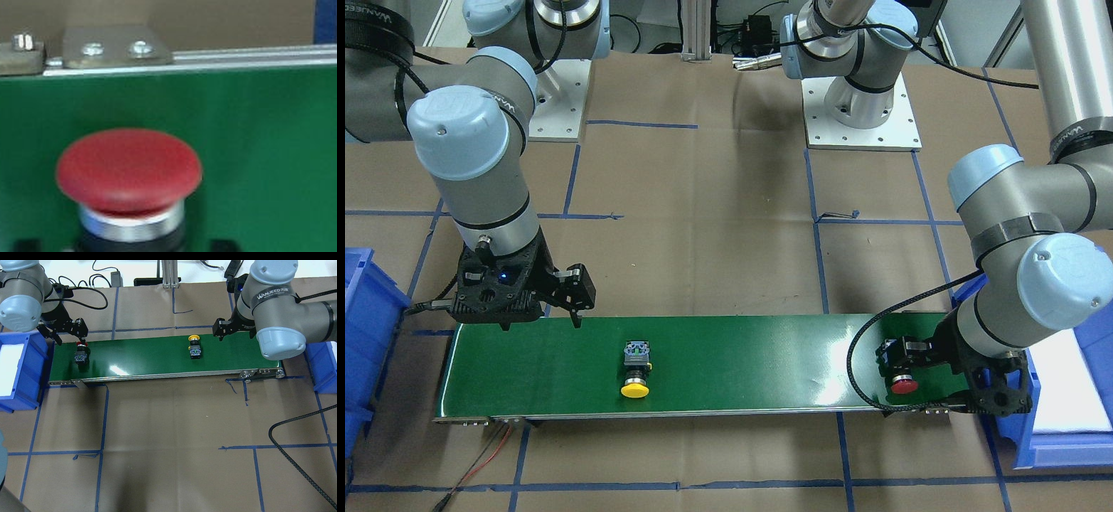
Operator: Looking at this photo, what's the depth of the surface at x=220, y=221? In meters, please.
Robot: About 0.218 meters.
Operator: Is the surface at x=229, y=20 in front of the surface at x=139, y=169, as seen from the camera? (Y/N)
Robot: N.
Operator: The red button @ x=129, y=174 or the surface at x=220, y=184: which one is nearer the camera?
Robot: The red button @ x=129, y=174.
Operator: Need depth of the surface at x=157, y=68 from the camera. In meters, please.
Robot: About 0.202 meters.
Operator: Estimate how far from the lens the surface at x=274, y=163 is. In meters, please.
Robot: About 0.213 meters.
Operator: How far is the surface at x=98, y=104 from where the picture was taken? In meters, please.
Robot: About 0.200 meters.
